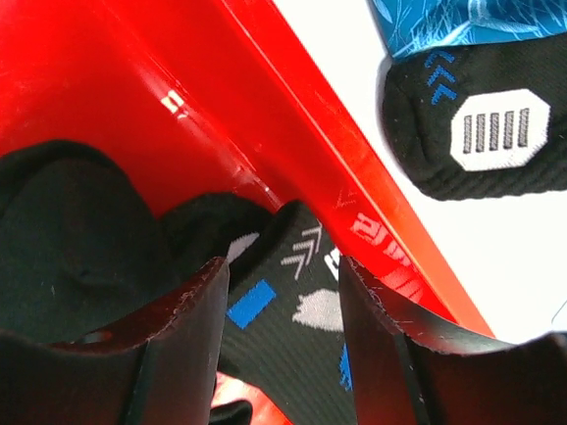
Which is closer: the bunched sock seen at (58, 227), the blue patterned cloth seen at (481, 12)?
It's the bunched sock.
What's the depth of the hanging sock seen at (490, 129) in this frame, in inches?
Estimated at 8 in.
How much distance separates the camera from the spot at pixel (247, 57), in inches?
It's 4 in away.
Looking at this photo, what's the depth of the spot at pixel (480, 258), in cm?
Its depth is about 31 cm.
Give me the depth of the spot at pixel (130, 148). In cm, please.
Approximately 16 cm.
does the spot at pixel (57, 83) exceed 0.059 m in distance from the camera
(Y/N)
Y
